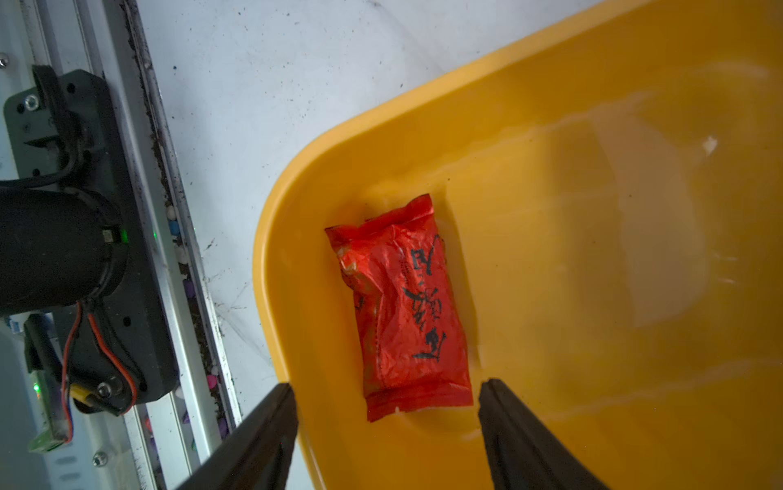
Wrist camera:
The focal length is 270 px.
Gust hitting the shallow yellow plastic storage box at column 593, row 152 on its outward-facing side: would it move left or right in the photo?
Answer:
left
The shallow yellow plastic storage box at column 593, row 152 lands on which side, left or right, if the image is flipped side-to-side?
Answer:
left
